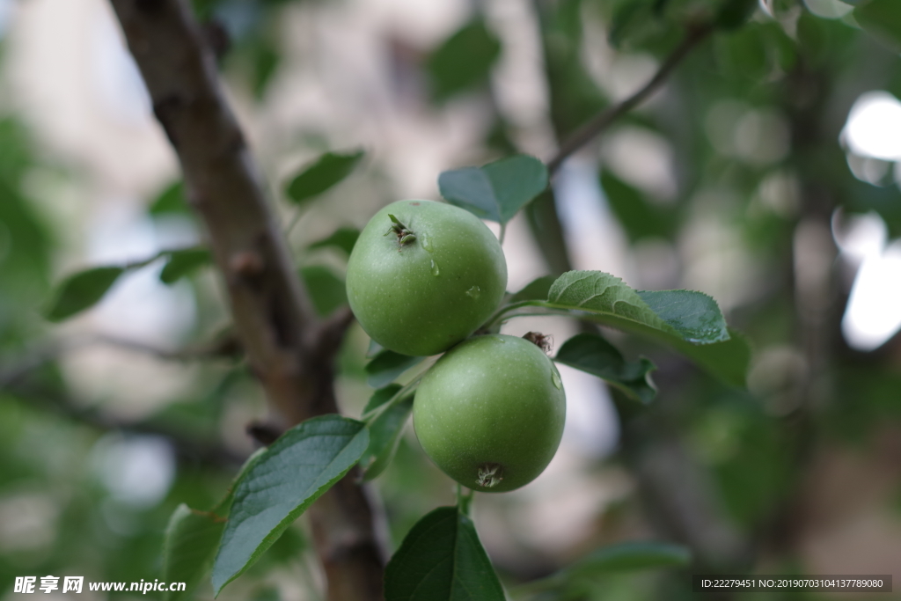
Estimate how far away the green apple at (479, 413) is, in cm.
86.0
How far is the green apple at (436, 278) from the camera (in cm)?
86.7
